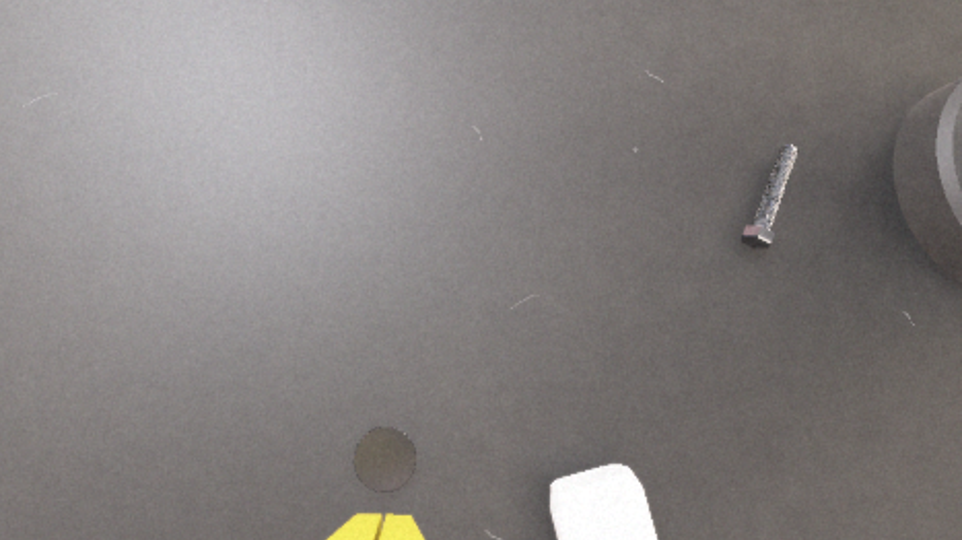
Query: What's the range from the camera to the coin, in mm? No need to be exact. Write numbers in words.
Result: one hundred seventy-four millimetres
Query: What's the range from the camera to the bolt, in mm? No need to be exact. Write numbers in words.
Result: two hundred one millimetres
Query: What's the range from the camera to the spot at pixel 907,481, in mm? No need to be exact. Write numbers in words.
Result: one hundred ninety-five millimetres
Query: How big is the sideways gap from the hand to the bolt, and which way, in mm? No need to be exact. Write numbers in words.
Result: one hundred thirty millimetres right
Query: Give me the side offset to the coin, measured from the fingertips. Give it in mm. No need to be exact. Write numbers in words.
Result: six millimetres left
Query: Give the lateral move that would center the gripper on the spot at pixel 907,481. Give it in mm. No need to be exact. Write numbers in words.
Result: one hundred seventy-three millimetres right
